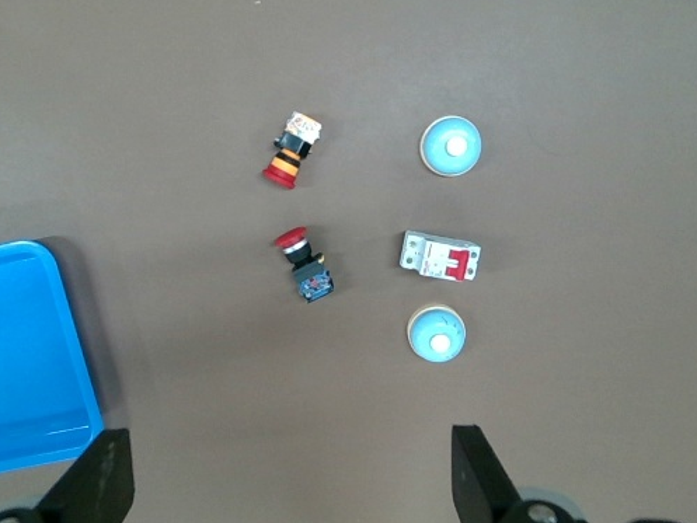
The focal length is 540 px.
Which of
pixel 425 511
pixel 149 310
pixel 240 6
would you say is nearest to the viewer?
pixel 240 6

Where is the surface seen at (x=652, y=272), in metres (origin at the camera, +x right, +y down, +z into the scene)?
(0.337, 0.012, 0.613)

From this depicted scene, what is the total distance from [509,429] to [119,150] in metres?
0.552

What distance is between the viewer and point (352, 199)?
602mm

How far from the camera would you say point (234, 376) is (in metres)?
0.640

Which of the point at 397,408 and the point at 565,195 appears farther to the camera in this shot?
the point at 397,408

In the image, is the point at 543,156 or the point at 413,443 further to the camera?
the point at 413,443

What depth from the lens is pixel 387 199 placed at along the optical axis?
602 millimetres

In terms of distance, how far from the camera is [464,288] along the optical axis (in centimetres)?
62.0

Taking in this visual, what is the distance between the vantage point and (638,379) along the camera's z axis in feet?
2.089

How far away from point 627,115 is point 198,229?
1.587 ft

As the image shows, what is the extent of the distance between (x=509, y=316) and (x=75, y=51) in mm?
567

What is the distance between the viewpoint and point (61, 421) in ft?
2.135

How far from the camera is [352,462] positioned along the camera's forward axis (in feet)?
2.166

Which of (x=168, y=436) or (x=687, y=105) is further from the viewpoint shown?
(x=168, y=436)

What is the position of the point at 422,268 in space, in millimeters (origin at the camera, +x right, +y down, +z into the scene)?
(74, 7, 553)

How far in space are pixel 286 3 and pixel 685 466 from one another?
2.282ft

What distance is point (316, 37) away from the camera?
56.9cm

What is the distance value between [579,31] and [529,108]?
9.3 cm

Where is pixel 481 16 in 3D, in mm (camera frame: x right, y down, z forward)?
(140, -259, 564)

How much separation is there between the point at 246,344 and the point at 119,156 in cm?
25.7

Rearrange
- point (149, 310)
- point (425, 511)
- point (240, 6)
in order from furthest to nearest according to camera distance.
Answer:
1. point (425, 511)
2. point (149, 310)
3. point (240, 6)

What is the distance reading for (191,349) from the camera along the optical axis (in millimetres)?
634
